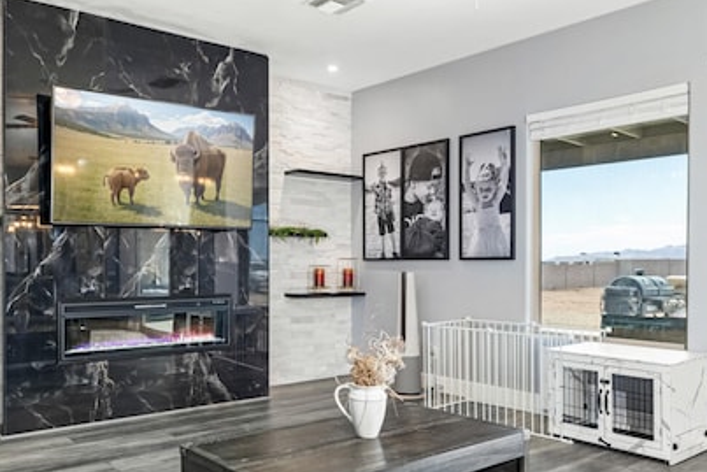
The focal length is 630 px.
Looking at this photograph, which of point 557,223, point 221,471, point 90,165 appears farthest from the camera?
point 557,223

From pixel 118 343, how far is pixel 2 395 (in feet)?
2.90

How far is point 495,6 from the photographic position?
15.6ft

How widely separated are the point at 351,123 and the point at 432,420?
4522 millimetres

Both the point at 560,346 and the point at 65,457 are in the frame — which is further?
the point at 560,346

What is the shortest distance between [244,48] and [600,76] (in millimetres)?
2874

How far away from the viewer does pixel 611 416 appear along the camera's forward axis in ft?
13.7

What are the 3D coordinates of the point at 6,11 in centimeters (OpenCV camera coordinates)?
(-239, -155, 422)

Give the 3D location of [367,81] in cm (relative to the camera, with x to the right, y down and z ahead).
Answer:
(13, -158, 665)

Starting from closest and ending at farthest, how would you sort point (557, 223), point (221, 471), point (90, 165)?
point (221, 471) < point (90, 165) < point (557, 223)

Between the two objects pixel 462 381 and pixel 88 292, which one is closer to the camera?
pixel 88 292

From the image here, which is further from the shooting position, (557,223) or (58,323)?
(557,223)

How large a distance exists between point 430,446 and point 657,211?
3.01 meters

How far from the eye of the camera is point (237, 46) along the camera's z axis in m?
5.49

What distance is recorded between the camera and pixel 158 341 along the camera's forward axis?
4891 mm

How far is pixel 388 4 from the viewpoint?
4.67 meters

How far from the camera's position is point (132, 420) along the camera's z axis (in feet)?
15.2

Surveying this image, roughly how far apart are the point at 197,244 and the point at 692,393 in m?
3.67

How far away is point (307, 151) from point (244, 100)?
1222 millimetres

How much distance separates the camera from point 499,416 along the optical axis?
203 inches

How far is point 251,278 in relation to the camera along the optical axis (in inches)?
216

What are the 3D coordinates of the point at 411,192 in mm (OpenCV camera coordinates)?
(551, -421, 6288)

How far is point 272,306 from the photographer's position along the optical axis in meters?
6.19
